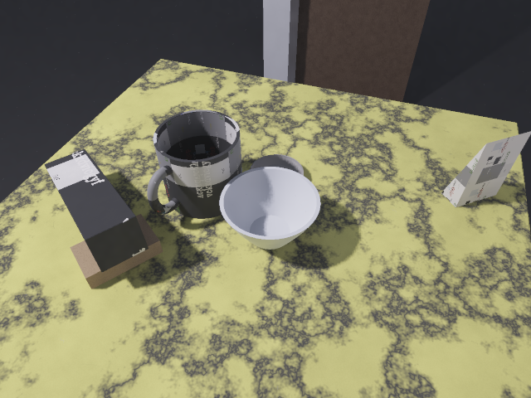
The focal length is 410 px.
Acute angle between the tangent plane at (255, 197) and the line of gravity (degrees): 29 deg
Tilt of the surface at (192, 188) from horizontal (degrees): 90 deg
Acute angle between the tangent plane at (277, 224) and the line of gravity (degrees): 90 deg
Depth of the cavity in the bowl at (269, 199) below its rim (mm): 46 millimetres
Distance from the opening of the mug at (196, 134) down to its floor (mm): 74 millimetres
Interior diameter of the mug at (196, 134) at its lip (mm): 81 millimetres
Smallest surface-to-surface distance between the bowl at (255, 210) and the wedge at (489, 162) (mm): 158 millimetres
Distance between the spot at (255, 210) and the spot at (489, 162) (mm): 244 millimetres
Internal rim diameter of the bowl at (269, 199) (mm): 90 millimetres
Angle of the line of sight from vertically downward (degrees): 44 deg
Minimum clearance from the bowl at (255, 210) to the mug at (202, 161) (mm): 4 millimetres
